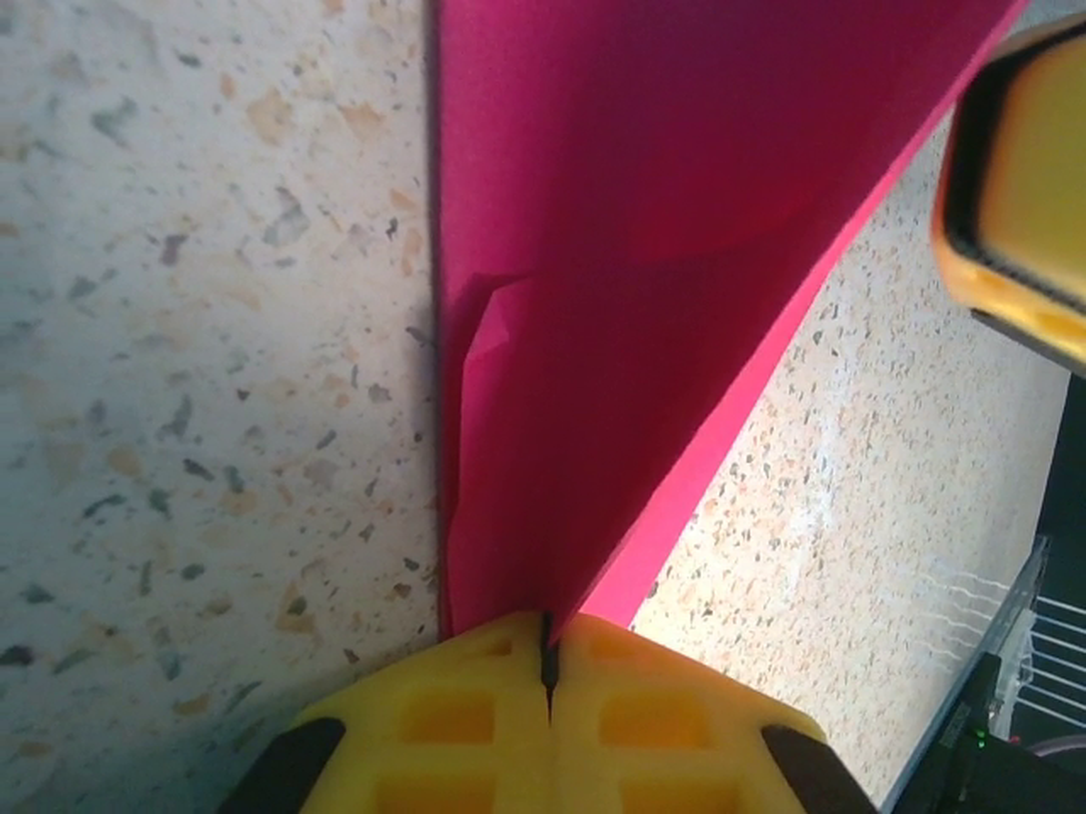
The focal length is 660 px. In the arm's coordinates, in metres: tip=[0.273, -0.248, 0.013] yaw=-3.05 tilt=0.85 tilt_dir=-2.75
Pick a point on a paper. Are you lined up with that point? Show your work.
Paper: at (666, 165)
Where the gripper would land if lowered straight down: (530, 636)
Offset right in the picture ≈ 0.009 m
Offset up in the picture ≈ 0.064 m
Picture right, in the arm's axes = (cos(yaw), sin(yaw)) = (cos(-3.05), sin(-3.05)) = (-0.996, -0.091)
Picture up, in the arm's axes = (-sin(yaw), cos(yaw)) = (0.091, -0.996)
Move = offset right × picture right + offset up × picture up = 0.009 × (-0.996, -0.091) + 0.064 × (0.091, -0.996) = (-0.003, -0.065) m
Goal = tip + move = (0.273, -0.248) + (-0.003, -0.065) = (0.270, -0.313) m
Length of the move = √((-0.003)² + (-0.065)²) = 0.065 m
Lined up (within 0.02 m)? 0.065 ≥ 0.02, so no
